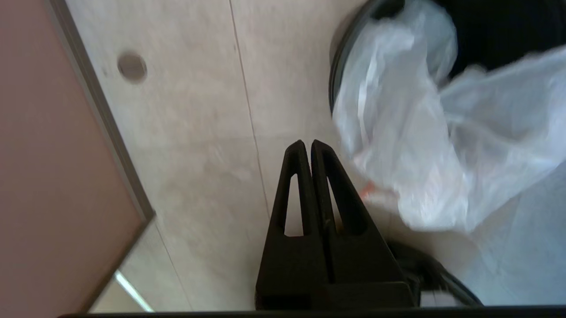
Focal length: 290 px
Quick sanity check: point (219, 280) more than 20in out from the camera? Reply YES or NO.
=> YES
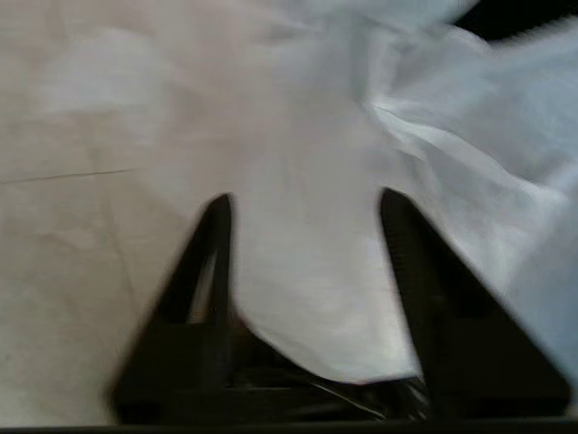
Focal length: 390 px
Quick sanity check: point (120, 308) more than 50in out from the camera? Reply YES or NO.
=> NO
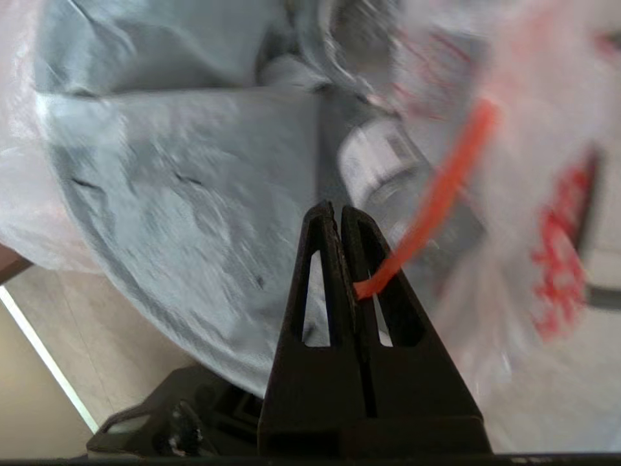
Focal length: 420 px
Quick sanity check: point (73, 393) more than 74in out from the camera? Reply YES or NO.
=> NO
